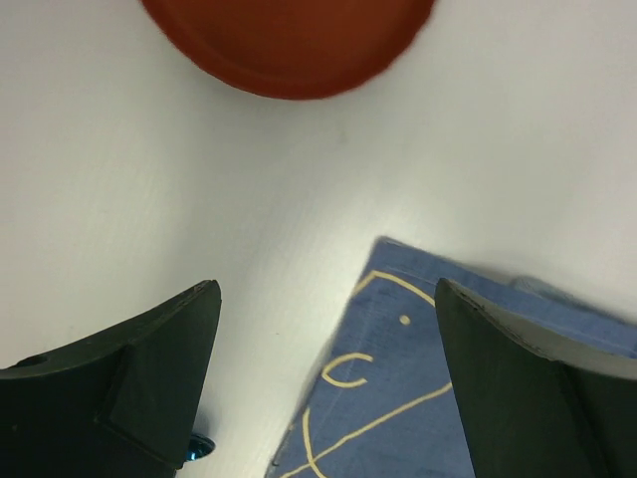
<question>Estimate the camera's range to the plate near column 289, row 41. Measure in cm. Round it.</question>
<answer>approximately 22 centimeters</answer>
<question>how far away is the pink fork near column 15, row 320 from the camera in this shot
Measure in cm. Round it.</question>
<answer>no pink fork in this image</answer>
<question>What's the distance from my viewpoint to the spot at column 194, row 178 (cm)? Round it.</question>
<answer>approximately 24 centimeters</answer>
